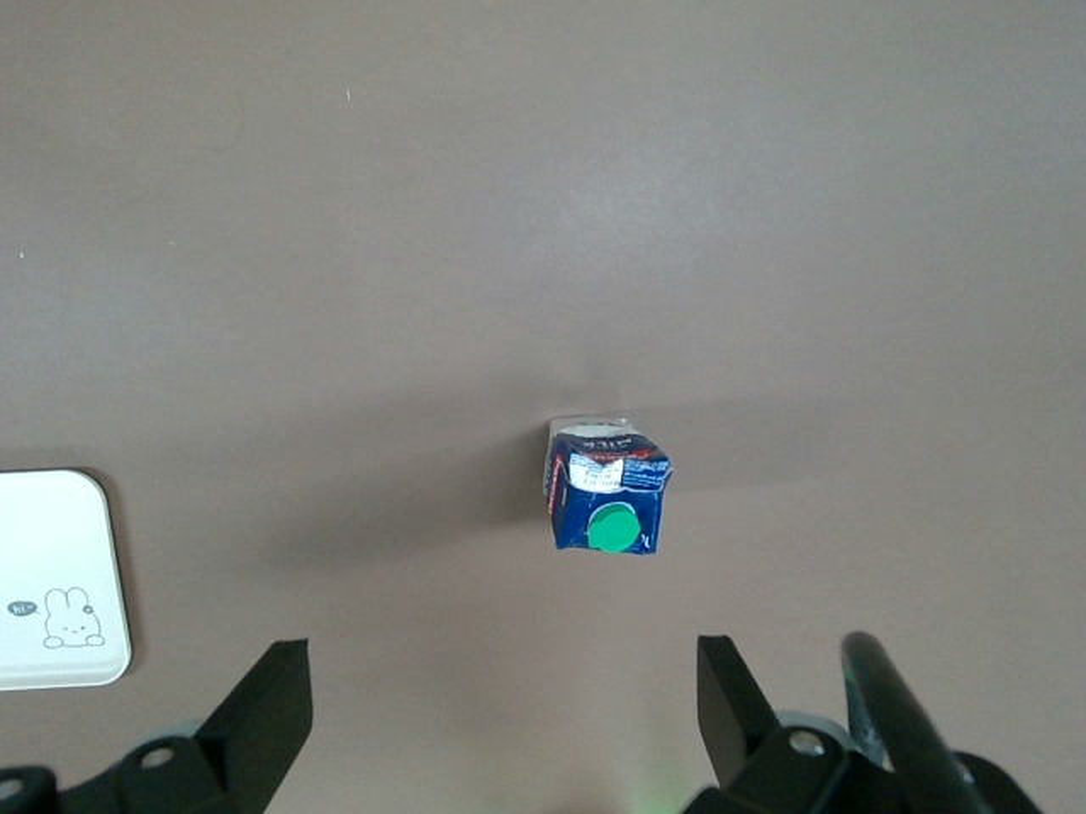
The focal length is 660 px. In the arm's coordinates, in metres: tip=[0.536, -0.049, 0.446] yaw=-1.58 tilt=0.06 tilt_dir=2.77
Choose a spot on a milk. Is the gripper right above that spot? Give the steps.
Milk: at (603, 492)
Spot straight below the gripper: (540, 392)
Offset right in the picture ≈ 0.043 m
Offset up in the picture ≈ -0.036 m
Picture right, in the arm's axes = (cos(yaw), sin(yaw)) = (cos(-1.58), sin(-1.58)) = (-0.009, -1.000)
Picture up, in the arm's axes = (-sin(yaw), cos(yaw)) = (1.000, -0.009)
Move = offset right × picture right + offset up × picture up = 0.043 × (-0.009, -1.000) + (-0.036) × (1.000, -0.009) = (-0.036, -0.043) m
Goal = tip + move = (0.536, -0.049) + (-0.036, -0.043) = (0.500, -0.092) m
Length of the move = √((-0.036)² + (-0.043)²) = 0.056 m
Lined up (within 0.02 m)? 0.056 ≥ 0.02, so no
